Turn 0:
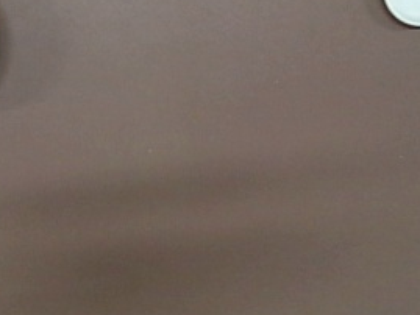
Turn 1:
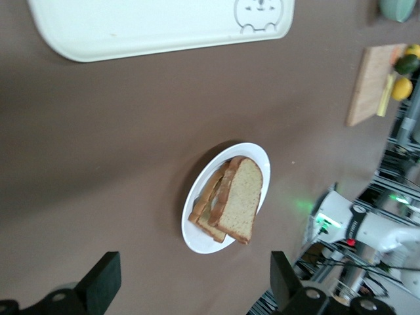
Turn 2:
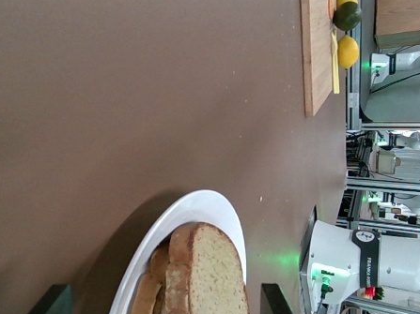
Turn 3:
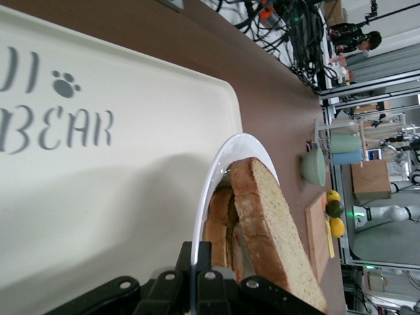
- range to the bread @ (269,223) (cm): 16.9
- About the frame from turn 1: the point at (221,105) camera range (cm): 40.8
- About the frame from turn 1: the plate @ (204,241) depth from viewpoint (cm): 47.5
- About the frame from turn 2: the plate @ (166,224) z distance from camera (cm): 25.7
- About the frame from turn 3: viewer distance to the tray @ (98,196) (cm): 19.8
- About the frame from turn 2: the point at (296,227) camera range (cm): 74.2
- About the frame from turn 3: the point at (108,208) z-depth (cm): 20.4
